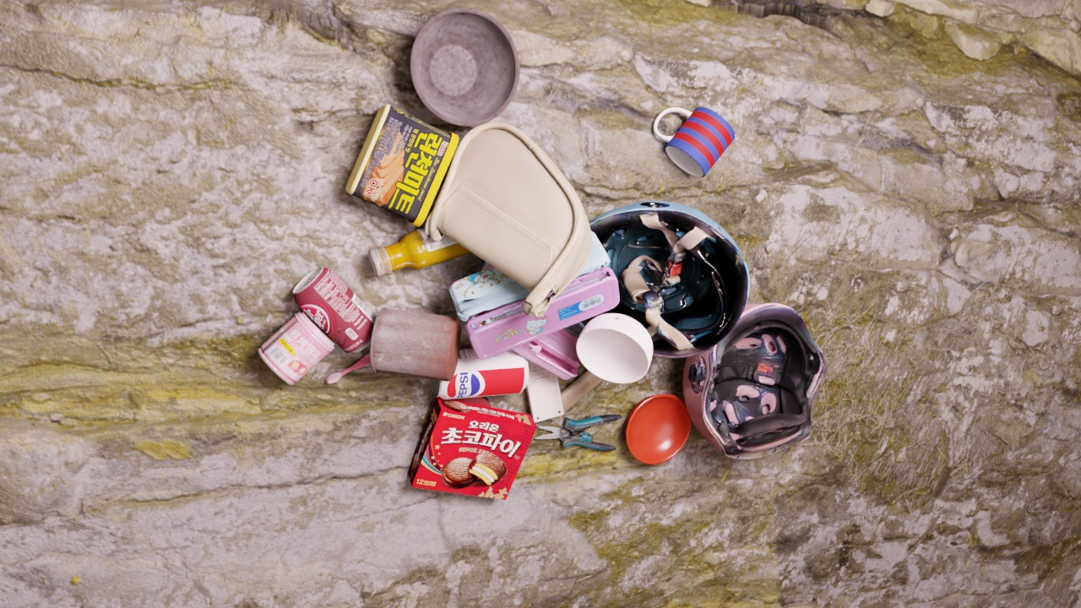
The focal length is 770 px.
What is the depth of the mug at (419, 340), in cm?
105.2
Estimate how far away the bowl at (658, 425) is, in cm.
128.0
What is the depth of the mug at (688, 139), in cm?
117.1
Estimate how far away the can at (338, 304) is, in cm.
103.1
